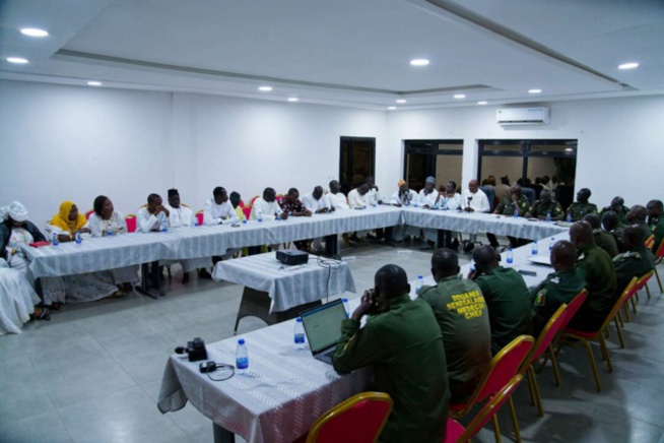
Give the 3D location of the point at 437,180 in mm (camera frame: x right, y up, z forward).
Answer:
(2605, 1019, 11680)

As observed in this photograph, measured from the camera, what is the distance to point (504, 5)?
2871mm

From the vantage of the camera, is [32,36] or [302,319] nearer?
[302,319]

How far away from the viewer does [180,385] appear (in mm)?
2391

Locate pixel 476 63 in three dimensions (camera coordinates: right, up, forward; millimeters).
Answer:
(1530, 1670, 4984)

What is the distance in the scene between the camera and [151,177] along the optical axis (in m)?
8.20

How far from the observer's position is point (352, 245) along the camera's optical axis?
8.60m

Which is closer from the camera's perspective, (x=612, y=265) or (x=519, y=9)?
(x=519, y=9)

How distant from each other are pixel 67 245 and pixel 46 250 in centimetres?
26

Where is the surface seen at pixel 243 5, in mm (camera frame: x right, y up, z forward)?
(-595, 1444, 3154)

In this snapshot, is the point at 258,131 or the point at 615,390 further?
the point at 258,131

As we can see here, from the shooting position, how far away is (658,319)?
4.91m

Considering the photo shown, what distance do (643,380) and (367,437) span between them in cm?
288

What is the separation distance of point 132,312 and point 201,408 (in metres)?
3.17

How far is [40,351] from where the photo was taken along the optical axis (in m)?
4.02

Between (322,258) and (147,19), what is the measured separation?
2.52m

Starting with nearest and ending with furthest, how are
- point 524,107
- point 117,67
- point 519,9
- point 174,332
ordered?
point 519,9 → point 174,332 → point 117,67 → point 524,107

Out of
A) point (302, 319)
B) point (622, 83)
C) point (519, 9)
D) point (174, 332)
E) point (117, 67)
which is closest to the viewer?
point (302, 319)

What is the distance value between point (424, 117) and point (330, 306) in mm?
9183

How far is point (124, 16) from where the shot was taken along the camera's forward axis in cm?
353

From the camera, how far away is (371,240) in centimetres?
902

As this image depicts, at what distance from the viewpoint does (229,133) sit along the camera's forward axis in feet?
29.5

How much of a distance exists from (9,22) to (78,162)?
450cm
